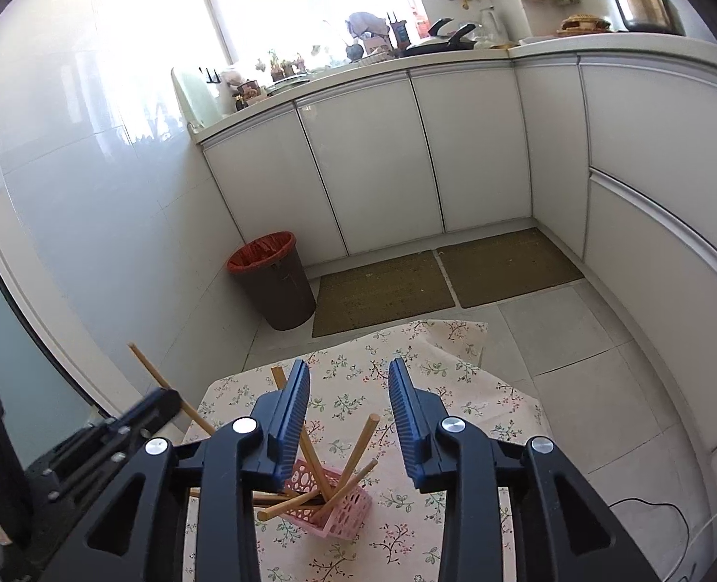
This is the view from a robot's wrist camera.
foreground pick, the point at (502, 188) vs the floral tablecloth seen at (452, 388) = The floral tablecloth seen at (452, 388)
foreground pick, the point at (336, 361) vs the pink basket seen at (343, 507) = The pink basket seen at (343, 507)
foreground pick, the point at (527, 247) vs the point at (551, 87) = The point at (551, 87)
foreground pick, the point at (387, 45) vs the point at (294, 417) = The point at (294, 417)
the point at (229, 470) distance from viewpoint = 60 millimeters
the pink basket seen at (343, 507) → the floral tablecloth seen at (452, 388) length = 247 millimeters
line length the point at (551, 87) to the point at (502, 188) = 480 millimeters
